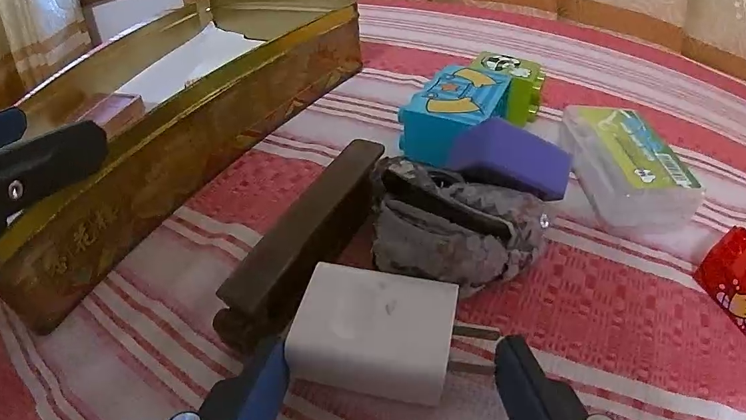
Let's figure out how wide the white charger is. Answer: About 4.7 centimetres, judging by the image.
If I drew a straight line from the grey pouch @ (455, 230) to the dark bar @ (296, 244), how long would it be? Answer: Straight line: 5.3 centimetres.
